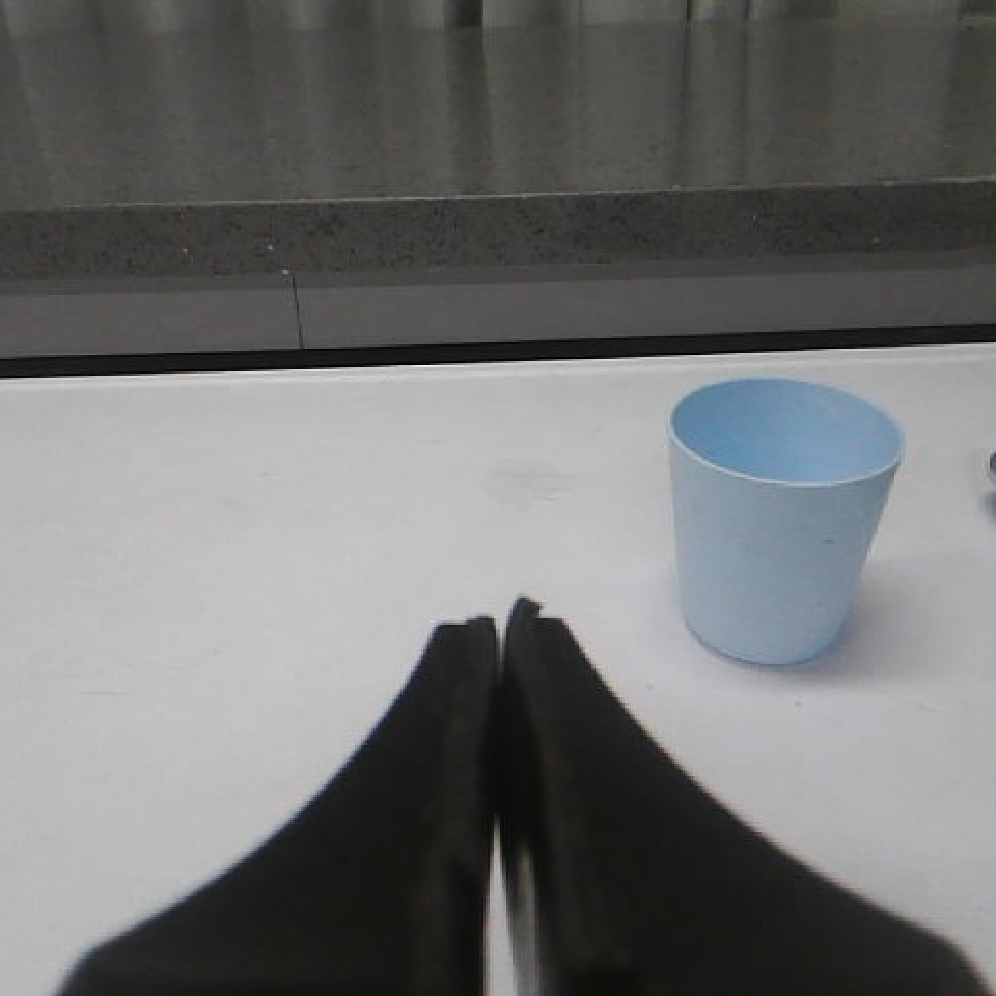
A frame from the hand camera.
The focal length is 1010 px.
Prompt: how big is the cup lengthwise
Report lengths in inches.
Response: ~4.1 inches.

Prompt: How much jaw opening does the cup require, in inches?
Response: ~2.6 inches.

Prompt: Where along the depth axis is the cup, counting from the camera, in inches?
Response: ~12.7 inches.

